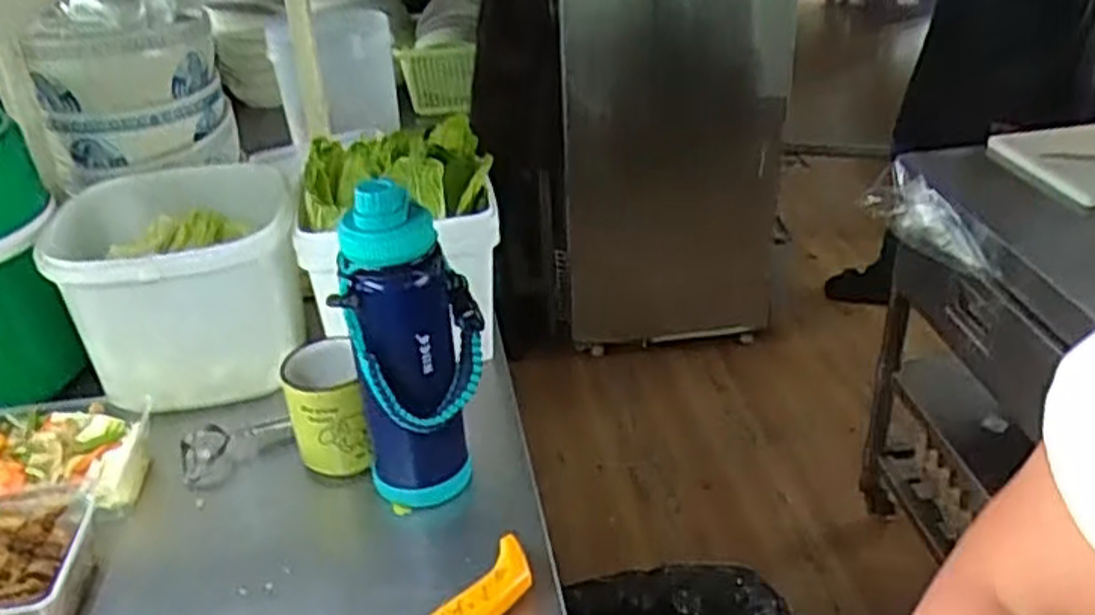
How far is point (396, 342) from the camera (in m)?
0.644
